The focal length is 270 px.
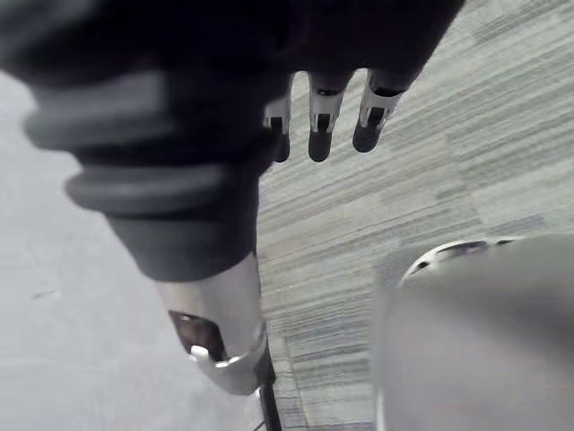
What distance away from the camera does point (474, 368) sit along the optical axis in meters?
0.13

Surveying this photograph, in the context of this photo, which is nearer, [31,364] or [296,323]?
[31,364]

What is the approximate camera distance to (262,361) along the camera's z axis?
0.285ft

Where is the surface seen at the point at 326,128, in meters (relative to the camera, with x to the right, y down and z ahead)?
(0.028, -0.057, 0.160)

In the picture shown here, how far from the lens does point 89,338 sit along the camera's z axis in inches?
15.63

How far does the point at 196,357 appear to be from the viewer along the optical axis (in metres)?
0.07

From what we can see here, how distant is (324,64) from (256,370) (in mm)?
88

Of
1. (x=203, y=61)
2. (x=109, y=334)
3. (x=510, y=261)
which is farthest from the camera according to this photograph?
(x=109, y=334)

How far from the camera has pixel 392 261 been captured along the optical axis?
57.9 cm

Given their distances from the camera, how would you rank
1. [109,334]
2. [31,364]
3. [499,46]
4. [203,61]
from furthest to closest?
[499,46]
[109,334]
[31,364]
[203,61]

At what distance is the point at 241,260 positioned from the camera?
0.07 metres

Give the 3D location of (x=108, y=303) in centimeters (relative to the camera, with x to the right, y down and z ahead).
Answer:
(-27.6, 12.7, 43.9)

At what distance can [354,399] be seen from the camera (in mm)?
584

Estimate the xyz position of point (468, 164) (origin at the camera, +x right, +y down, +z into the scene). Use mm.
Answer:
(373, -118, 535)

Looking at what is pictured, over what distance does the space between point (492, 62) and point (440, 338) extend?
0.64m

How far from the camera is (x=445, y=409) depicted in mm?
126

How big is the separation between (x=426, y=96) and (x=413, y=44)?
2.099 ft

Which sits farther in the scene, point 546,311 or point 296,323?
point 296,323

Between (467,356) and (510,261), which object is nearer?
(467,356)

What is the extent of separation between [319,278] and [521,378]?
21.52 inches

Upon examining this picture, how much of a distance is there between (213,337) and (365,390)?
2.074 feet

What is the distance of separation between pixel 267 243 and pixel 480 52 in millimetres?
625

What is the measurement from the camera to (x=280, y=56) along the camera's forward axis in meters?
0.05
